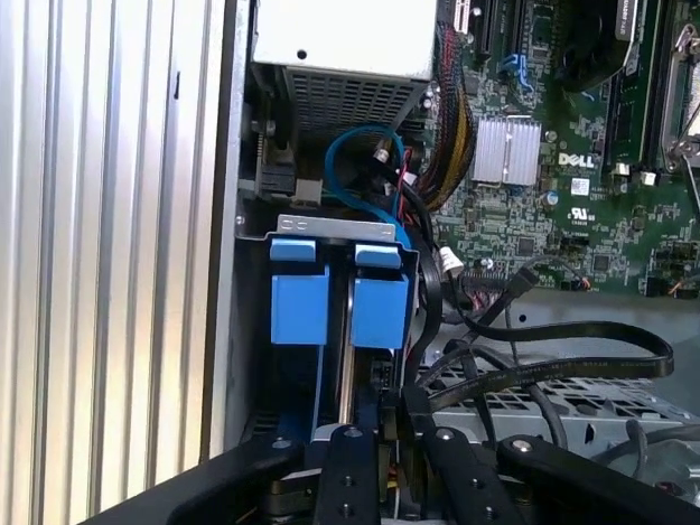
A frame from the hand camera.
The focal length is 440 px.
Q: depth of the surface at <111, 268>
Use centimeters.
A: It's about 30.6 cm away.
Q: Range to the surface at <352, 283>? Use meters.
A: The surface at <352, 283> sits about 0.170 m away.
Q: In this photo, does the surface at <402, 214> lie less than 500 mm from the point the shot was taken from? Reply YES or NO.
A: YES
